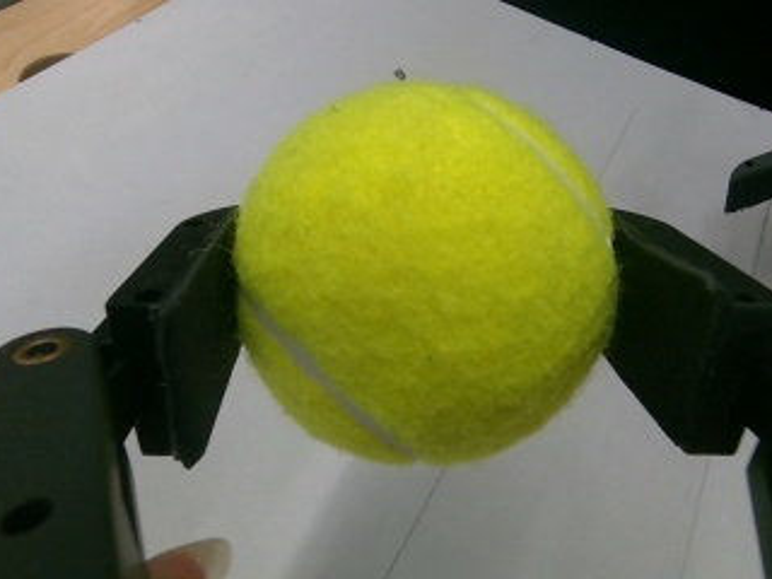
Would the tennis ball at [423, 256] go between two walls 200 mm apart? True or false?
true
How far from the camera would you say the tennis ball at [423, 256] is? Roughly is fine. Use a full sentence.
Relative to the camera, the tennis ball at [423, 256] sits at a depth of 79 mm.
